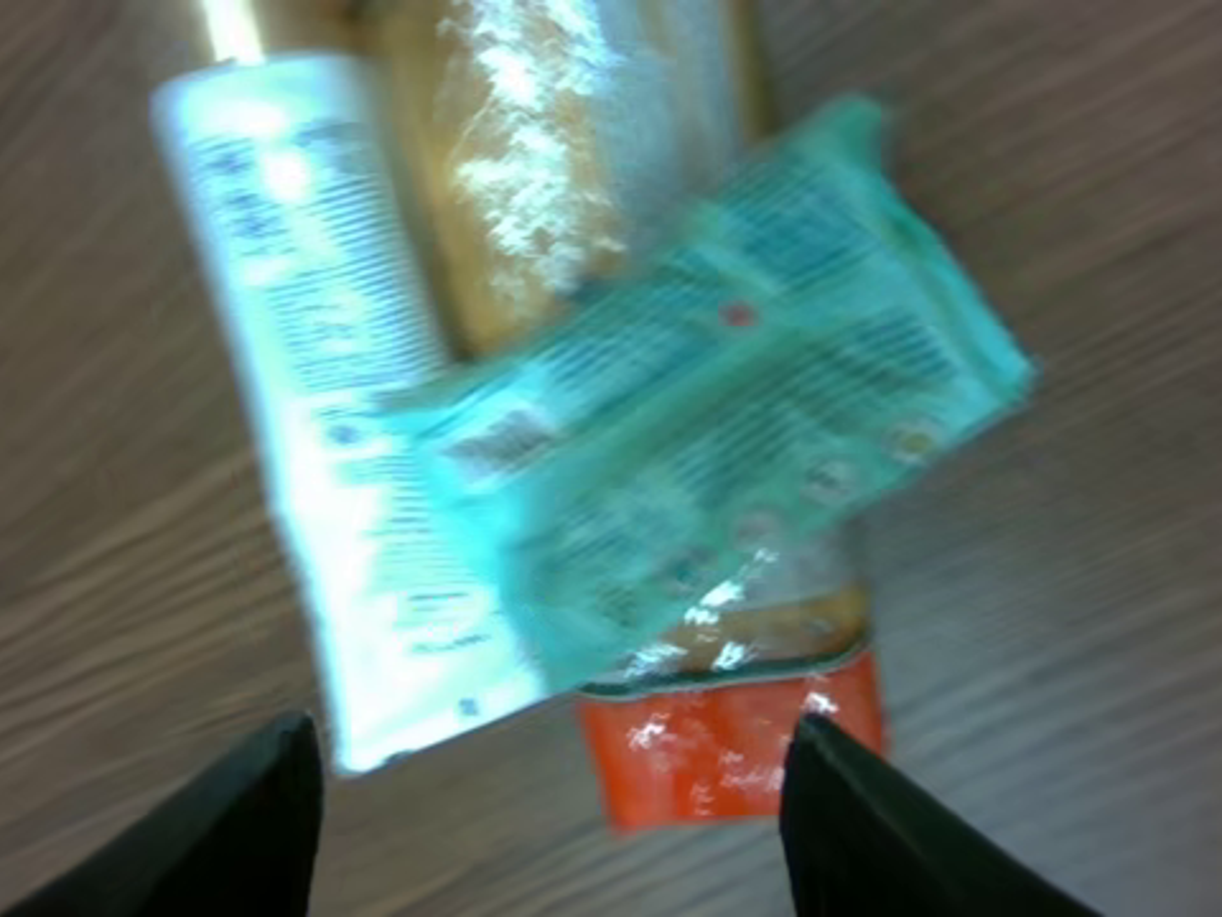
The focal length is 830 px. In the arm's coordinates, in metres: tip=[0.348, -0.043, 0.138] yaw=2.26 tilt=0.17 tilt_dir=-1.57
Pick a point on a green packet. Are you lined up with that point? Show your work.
Green packet: pixel (647, 449)
Where the gripper would land: (602, 485)
Gap right in the picture: about 0.009 m
Gap up in the picture: about 0.009 m
Picture right, in the arm's axes = (cos(yaw), sin(yaw)) = (cos(2.26), sin(2.26)) = (-0.636, 0.772)
Picture up, in the arm's axes = (-sin(yaw), cos(yaw)) = (-0.772, -0.636)
Move = gap right * picture right + gap up * picture up = 0.009 * (-0.636, 0.772) + 0.009 * (-0.772, -0.636) = (-0.013, 0.001) m
Target = tip + move = (0.348, -0.043) + (-0.013, 0.001) = (0.335, -0.042) m
Distance to move = sqrt((-0.013)^2 + 0.001^2) = 0.013 m
Lined up (within 0.02 m)? 0.013 < 0.02, so yes
